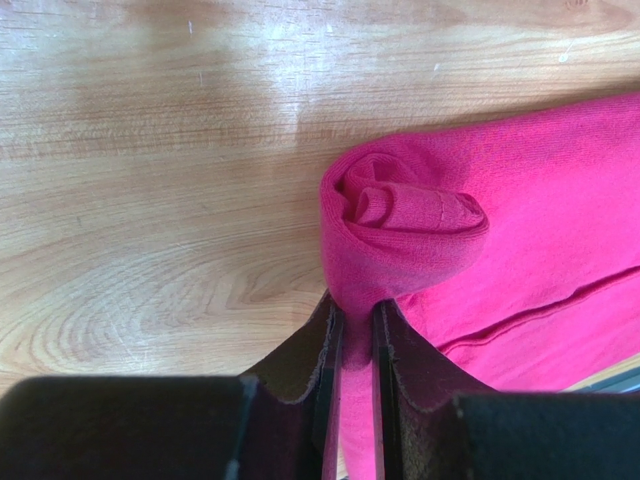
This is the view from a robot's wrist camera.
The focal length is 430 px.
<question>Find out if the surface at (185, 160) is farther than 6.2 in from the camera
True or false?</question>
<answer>false</answer>
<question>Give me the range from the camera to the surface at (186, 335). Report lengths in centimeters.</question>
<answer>Depth: 15.0 cm.</answer>
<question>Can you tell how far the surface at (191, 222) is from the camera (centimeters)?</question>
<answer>I'd estimate 12.4 cm.</answer>
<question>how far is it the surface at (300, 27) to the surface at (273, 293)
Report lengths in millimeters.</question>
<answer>I get 85 mm.</answer>
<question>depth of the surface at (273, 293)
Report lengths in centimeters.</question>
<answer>It's about 15.1 cm away.</answer>
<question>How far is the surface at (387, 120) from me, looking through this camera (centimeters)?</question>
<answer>12.4 cm, roughly.</answer>
